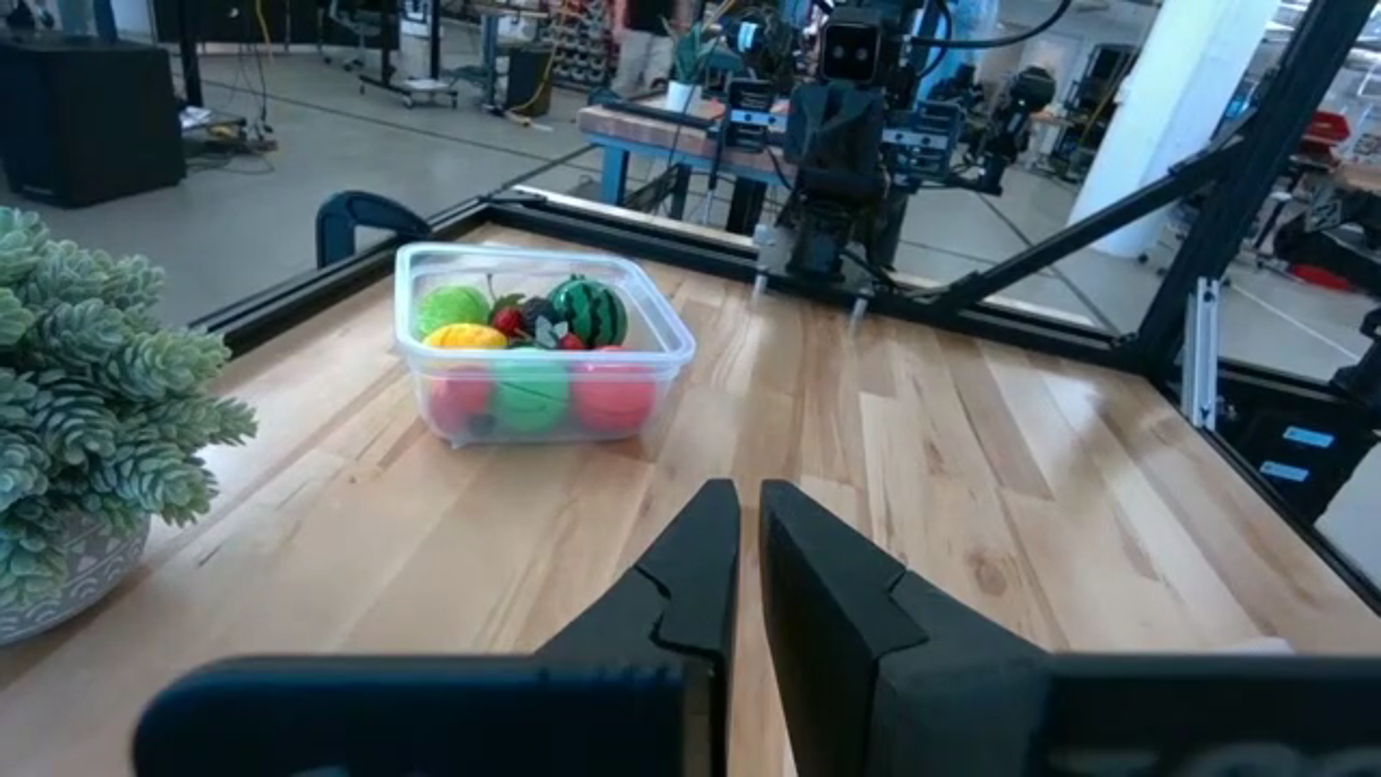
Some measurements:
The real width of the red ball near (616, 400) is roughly 5.0 centimeters.
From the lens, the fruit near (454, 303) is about 45.6 centimeters away.
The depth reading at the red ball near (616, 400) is 40.6 centimeters.
